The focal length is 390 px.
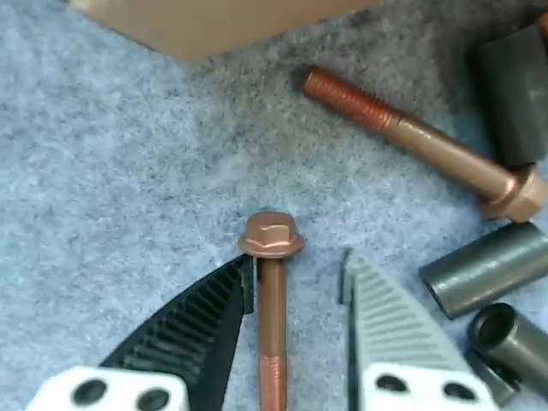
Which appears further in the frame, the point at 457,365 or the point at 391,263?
the point at 391,263

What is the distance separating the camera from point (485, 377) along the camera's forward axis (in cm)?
11.3

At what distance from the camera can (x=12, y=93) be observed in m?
0.116

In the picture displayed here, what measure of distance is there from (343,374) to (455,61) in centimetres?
10.2

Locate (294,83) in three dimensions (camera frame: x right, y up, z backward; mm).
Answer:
(8, 33, -110)

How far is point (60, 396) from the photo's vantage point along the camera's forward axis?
6.8cm

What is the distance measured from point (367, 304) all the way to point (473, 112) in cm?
6.1

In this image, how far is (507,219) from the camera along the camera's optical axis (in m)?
0.114

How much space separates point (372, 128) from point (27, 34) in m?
0.102

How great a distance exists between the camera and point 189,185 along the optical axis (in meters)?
0.119

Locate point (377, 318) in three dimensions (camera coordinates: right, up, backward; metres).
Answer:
(0.026, -0.028, -0.093)

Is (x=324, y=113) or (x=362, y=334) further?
(x=324, y=113)

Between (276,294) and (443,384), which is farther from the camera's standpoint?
(276,294)

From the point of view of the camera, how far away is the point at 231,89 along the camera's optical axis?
4.39 inches

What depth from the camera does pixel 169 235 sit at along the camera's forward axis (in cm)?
12.3

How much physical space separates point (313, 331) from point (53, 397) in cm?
8.0

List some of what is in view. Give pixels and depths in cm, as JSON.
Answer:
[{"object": "copper bolt", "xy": [271, 295], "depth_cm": 11.6}, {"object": "grey carpet", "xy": [129, 170], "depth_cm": 11.9}]

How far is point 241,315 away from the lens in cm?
11.5
